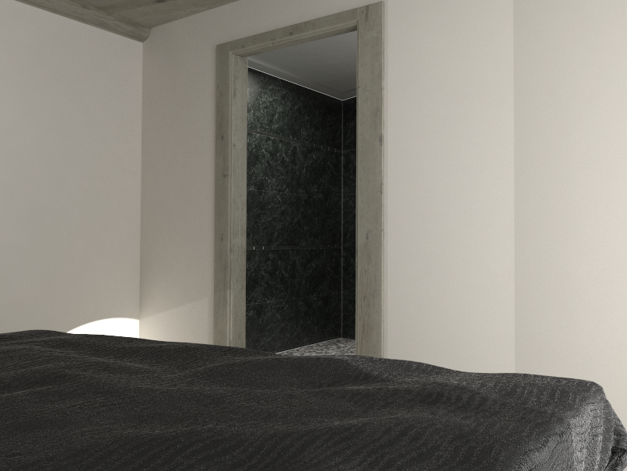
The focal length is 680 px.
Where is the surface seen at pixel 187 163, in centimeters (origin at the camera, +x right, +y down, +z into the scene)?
(-91, -53, 512)

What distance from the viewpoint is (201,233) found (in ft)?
16.4

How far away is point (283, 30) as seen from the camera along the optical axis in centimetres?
442

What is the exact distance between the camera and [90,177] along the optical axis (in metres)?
5.14

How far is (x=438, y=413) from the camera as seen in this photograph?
1.34 meters

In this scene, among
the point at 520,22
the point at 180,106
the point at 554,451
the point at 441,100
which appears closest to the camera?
the point at 554,451

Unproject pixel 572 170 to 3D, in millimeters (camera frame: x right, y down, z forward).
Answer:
(1268, -317, 3213)

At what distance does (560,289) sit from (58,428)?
8.41ft

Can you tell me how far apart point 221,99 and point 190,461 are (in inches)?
156

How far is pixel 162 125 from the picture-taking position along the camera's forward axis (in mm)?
5343

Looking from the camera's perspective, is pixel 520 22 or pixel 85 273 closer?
pixel 520 22

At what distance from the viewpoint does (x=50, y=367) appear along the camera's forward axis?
6.12 feet

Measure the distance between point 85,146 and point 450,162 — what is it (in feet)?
9.16

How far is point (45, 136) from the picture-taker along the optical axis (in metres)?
4.84

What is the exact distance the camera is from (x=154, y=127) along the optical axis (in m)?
5.41

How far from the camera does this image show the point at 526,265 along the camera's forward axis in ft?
11.1

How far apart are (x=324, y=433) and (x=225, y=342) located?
3654 mm

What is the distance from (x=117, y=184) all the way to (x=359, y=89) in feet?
7.41

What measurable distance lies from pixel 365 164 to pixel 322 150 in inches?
149

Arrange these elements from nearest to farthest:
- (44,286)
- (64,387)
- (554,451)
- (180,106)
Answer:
(554,451) → (64,387) → (44,286) → (180,106)

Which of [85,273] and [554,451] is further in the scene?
[85,273]

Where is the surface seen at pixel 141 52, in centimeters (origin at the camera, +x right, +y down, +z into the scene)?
(-134, -144, 552)

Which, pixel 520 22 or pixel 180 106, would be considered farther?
pixel 180 106
